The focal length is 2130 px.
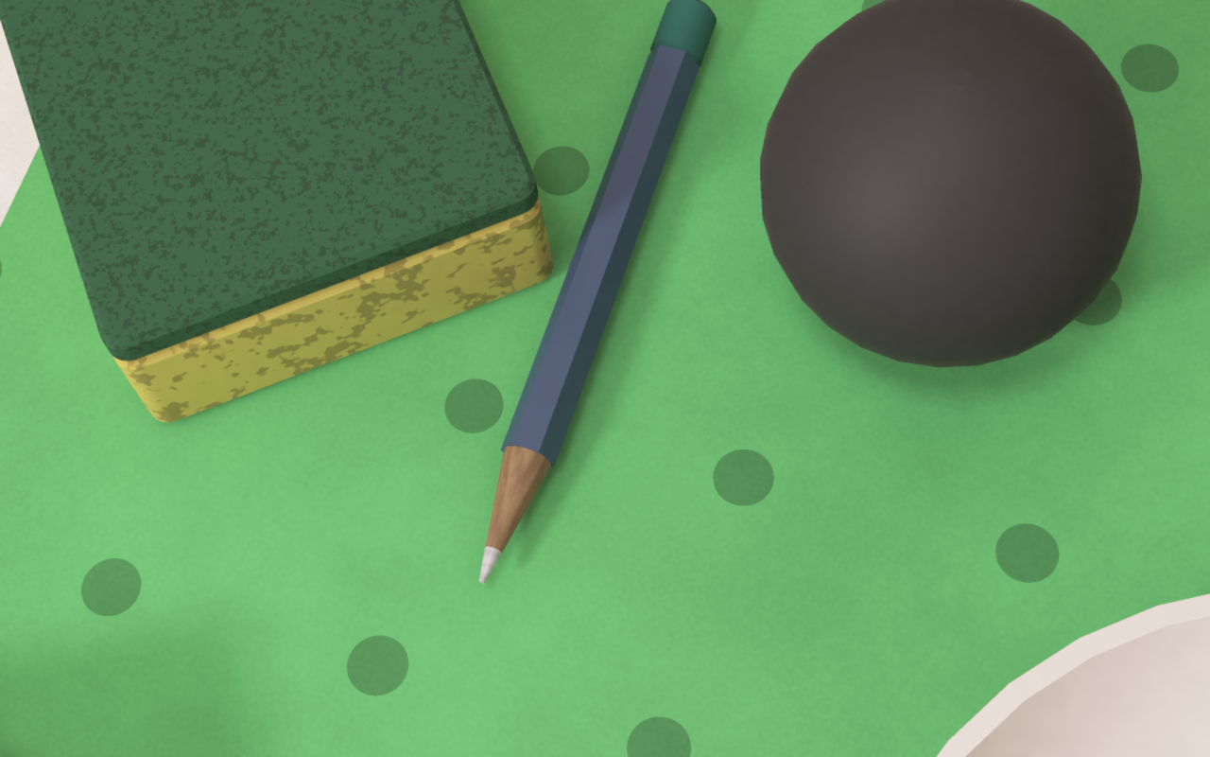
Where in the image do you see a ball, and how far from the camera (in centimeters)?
[950, 179], 29.4 centimeters

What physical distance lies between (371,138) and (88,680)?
0.094m

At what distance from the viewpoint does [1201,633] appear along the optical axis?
288 mm

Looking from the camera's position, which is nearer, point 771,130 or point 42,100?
point 771,130

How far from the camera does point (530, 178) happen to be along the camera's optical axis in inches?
12.83

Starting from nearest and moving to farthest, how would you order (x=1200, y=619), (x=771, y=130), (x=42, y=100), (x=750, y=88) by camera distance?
1. (x=1200, y=619)
2. (x=771, y=130)
3. (x=42, y=100)
4. (x=750, y=88)

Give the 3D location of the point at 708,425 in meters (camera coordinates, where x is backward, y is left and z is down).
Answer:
(-0.339, -0.016, 0.007)

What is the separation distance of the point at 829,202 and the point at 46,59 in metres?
0.130

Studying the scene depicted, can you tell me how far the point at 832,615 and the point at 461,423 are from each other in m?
0.067

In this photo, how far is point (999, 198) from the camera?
0.294 m

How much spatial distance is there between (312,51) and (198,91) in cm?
1.9

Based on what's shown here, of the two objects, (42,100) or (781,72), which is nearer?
(42,100)

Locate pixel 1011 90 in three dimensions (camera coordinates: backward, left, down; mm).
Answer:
(-296, -56, -40)

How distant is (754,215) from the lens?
354 mm

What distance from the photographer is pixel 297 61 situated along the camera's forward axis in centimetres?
33.8

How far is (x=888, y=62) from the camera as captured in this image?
301 mm

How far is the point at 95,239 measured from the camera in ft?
1.073

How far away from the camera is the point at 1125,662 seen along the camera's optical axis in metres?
0.288
